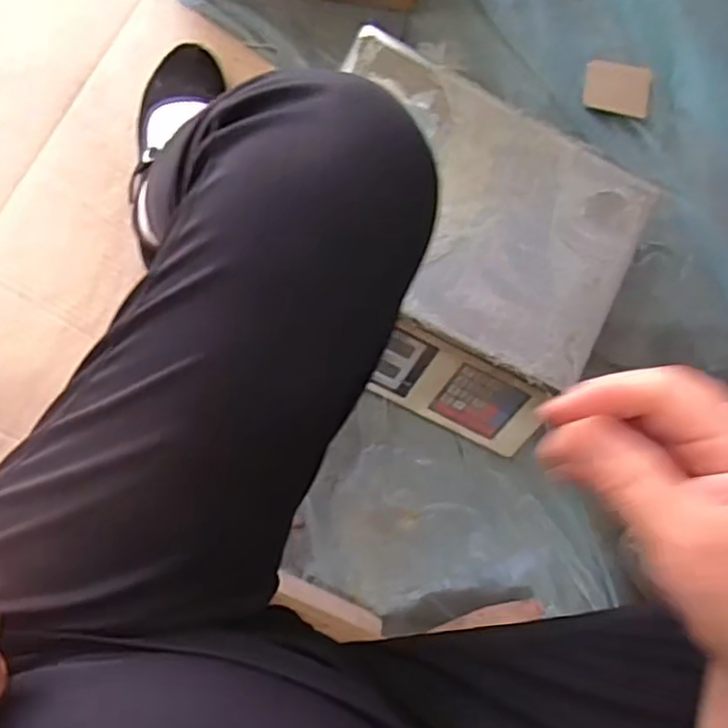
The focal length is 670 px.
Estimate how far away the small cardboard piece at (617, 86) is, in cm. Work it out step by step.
Edge pixels: (583, 83), (650, 95)
Physical size: about 7.7 cm
Apparent size = sqrt((650 - 583)^2 + (95 - 83)^2) = 68 px
Distance from the camera = focal length * physical size / apparent size = 670 * 7.7 / 68 = 75.9 cm
